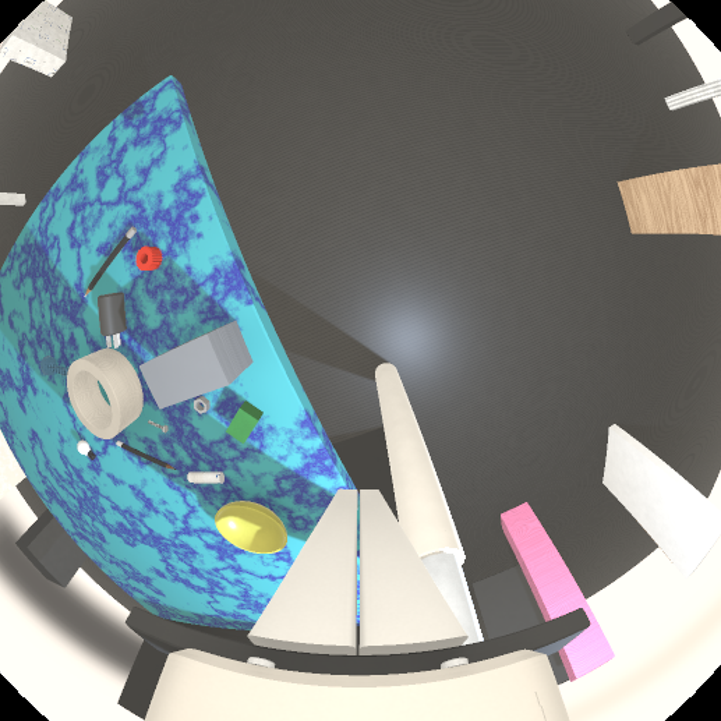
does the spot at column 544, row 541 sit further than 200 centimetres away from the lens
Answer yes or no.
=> No.
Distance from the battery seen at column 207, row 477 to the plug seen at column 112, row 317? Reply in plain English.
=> Straight line: 21.7 centimetres.
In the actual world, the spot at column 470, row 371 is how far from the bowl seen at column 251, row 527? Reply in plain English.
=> 104.4 centimetres or so.
